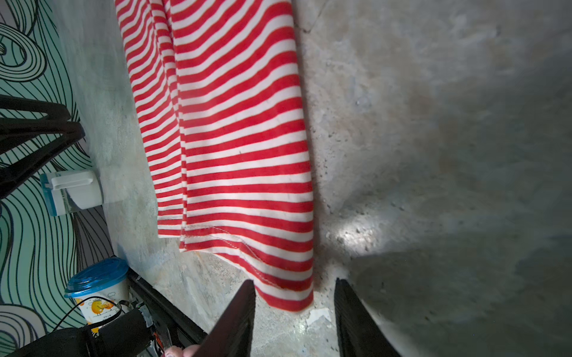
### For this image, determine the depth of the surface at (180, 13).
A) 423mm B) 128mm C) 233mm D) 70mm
B

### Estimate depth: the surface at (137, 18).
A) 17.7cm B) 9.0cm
A

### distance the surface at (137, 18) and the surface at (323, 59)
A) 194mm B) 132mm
A

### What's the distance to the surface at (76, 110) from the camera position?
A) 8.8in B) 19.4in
B

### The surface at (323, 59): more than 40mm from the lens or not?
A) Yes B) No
A

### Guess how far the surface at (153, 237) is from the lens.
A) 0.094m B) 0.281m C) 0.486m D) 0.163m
B

